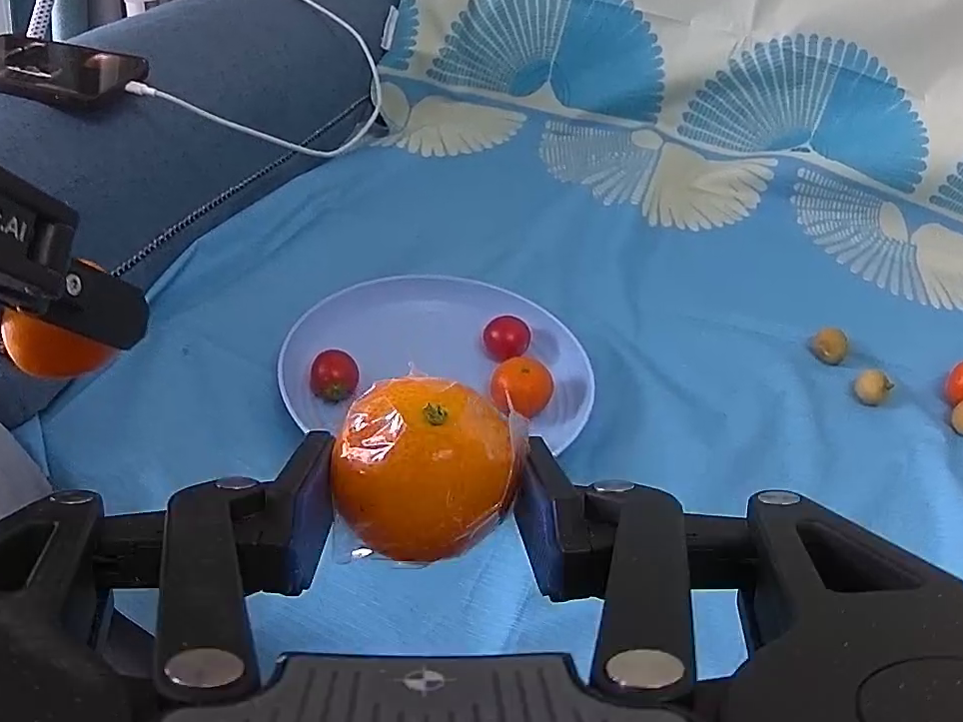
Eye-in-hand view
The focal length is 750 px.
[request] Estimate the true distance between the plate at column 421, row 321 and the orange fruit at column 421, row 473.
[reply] 16.3 in or so.
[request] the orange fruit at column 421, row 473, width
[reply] Probably around 1.2 in.
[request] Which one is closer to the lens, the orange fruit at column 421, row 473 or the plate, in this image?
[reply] I'd say the orange fruit.
